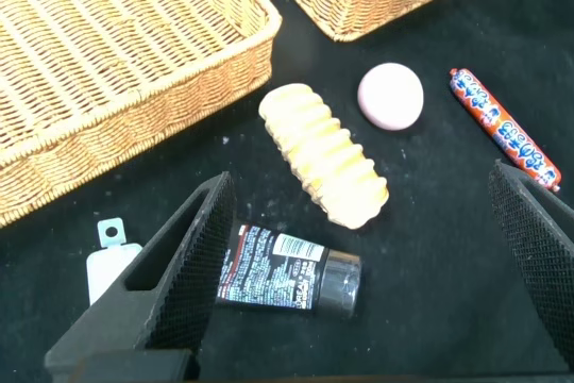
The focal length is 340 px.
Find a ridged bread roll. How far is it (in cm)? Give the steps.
Pixel: (332, 168)
Endpoints: (272, 91), (371, 217)
Apparent span = √((371 - 272)² + (217 - 91)²) = 160 px
Real span ≈ 14.4 cm
Distance from the camera = focal length × real span / apparent span = 340 × 14.4 / 160 = 30.6 cm
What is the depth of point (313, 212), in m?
0.31
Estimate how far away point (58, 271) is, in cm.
24.1
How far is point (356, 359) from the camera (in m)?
0.27
